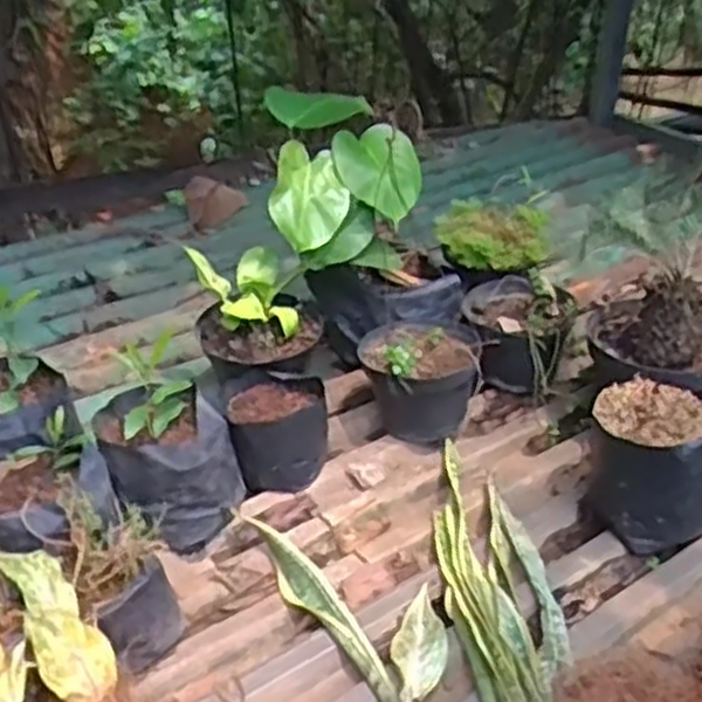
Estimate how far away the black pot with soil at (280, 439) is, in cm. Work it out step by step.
Edge pixels: (275, 372), (275, 492)
True size ≈ 16.3 cm
Size in the image = 492 - 372 = 120 px
Focal length ≈ 890 px
Depth = focal length * true size / size in the image = 890 * 16.3 / 120 = 120.9 cm
